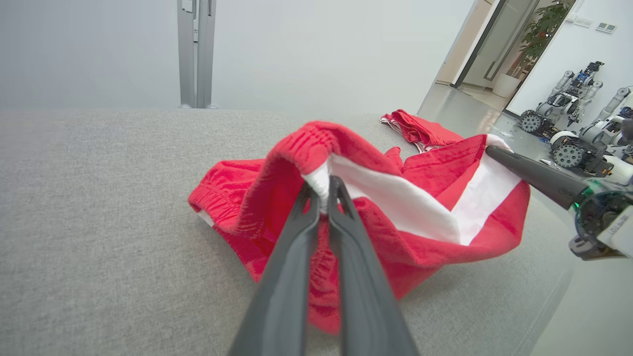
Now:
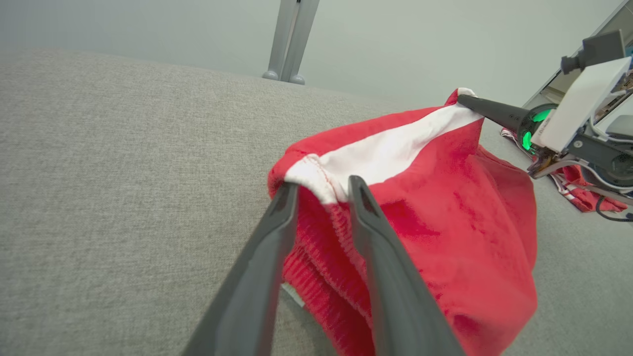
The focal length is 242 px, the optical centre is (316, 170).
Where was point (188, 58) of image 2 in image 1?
[101, 104]
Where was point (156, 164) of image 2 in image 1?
[45, 171]
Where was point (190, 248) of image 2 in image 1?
[66, 217]
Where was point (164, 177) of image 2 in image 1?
[50, 178]
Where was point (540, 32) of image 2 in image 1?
[412, 39]
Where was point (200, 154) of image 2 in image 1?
[82, 161]
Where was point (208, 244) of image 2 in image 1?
[81, 213]
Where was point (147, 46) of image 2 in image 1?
[58, 99]
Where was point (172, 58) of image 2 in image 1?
[85, 106]
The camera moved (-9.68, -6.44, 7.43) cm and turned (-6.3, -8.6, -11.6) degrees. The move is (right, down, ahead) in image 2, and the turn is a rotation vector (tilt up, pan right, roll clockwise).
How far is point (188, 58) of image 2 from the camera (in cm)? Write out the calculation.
Match in image 1: (101, 104)
Lens distortion: too large to triangulate
Depth by eye ≈ 52.0 cm
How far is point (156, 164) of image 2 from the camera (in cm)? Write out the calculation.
Match in image 1: (45, 171)
Lens distortion: too large to triangulate
Depth by eye ≈ 15.9 cm
